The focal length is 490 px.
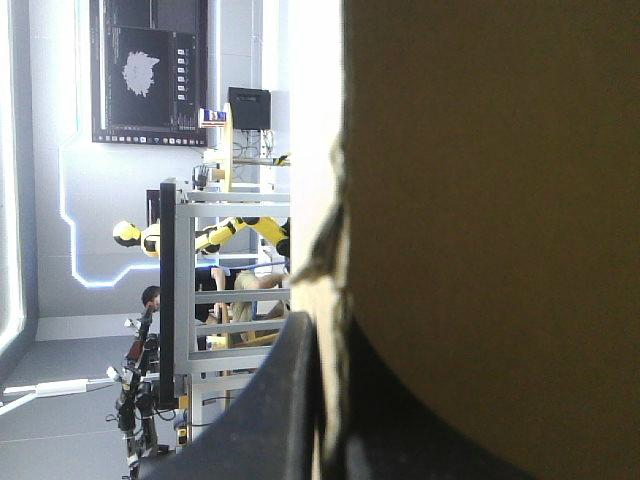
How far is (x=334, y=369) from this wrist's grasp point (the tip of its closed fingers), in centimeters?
2.9

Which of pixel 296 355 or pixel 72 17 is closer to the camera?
pixel 296 355

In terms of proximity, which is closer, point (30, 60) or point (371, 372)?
point (371, 372)

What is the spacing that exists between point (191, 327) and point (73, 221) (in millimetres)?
3523

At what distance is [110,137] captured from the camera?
15.411 ft

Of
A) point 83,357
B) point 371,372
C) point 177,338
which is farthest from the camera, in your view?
point 83,357

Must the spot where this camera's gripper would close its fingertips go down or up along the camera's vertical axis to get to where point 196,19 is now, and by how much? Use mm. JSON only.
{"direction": "up", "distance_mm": 1881}

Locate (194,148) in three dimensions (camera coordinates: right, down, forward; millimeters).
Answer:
(-1209, -664, 4914)

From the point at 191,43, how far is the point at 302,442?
5.090 meters

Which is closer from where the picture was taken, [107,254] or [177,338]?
[177,338]

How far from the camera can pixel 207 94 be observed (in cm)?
485.9

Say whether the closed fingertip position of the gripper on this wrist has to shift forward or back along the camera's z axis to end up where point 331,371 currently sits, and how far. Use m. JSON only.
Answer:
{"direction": "back", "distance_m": 0.028}

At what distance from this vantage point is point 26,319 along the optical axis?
447.5cm

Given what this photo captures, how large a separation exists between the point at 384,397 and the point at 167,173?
5.048 metres

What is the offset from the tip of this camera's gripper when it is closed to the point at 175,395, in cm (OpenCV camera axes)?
(-48.0, 58.1, 157.1)

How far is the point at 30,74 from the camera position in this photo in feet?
14.497

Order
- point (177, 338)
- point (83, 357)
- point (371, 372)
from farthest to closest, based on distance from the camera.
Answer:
point (83, 357)
point (177, 338)
point (371, 372)

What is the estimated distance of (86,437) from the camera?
338.5 cm

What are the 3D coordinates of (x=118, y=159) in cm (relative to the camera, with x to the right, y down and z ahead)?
(-188.5, -53.3, 474.0)

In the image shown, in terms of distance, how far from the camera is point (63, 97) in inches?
178.24

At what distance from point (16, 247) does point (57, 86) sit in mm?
1475

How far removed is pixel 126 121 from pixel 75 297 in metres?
1.783

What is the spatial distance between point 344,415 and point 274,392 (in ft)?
0.041

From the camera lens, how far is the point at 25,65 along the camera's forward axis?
171.02 inches

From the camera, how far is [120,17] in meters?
4.534

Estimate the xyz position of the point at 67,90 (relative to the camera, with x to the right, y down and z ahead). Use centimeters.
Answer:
(-225.5, -113.3, 452.7)

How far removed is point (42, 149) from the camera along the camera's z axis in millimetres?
4554
